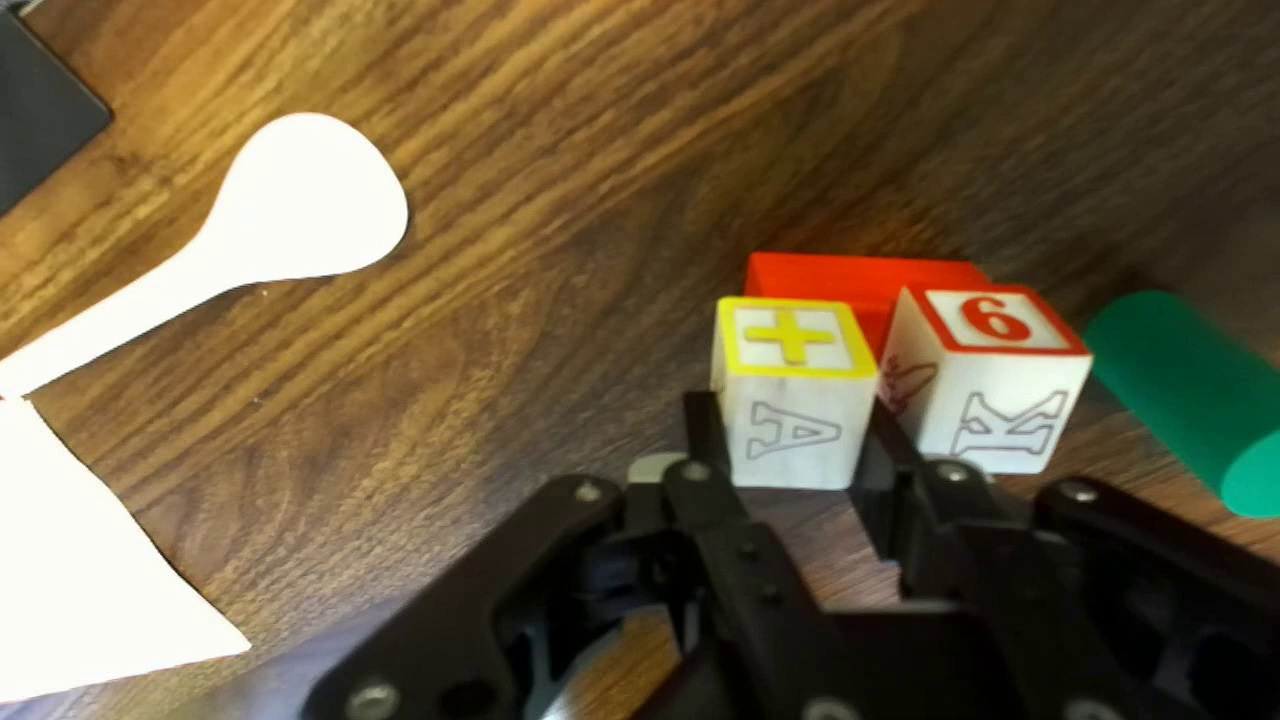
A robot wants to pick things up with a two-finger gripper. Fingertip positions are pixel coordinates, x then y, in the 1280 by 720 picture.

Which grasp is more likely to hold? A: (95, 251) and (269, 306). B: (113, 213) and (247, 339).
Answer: B

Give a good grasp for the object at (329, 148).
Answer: [[150, 193], [253, 319]]

